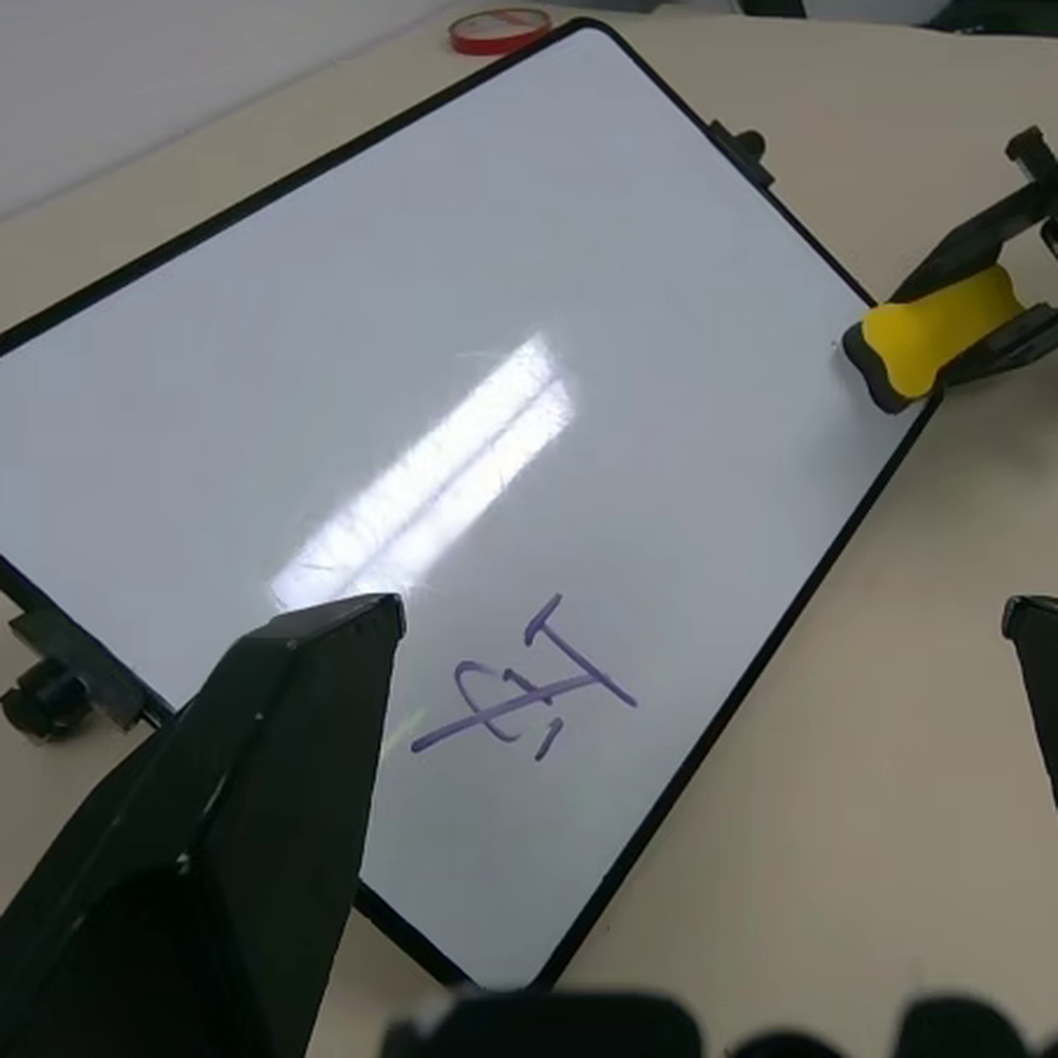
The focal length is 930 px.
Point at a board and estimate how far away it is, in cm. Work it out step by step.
Position in the image: (505, 370)
Edges: (210, 223), (739, 696)
Span in the image = sqrt((739 - 210)^2 + (696 - 223)^2) = 710 px
Real span: about 20.6 cm
Distance from the camera = focal length * real span / span in the image = 930 * 20.6 / 710 = 27.0 cm
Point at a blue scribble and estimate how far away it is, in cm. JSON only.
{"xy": [536, 694], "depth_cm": 25.1}
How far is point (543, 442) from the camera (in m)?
0.282
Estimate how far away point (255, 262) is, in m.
0.258
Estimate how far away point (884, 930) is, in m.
0.237
